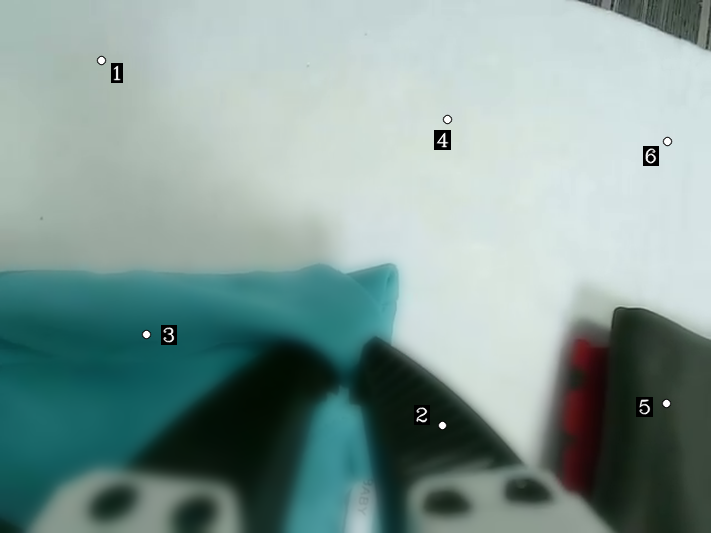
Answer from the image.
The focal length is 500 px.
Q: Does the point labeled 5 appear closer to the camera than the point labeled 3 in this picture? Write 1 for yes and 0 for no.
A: 0
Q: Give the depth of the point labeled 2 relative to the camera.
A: 97 mm.
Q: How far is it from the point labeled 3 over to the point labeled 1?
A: 125 mm.
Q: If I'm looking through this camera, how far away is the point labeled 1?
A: 201 mm.
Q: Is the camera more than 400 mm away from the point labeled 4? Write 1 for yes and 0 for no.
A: 0
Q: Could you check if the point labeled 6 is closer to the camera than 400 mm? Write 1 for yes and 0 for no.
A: 1
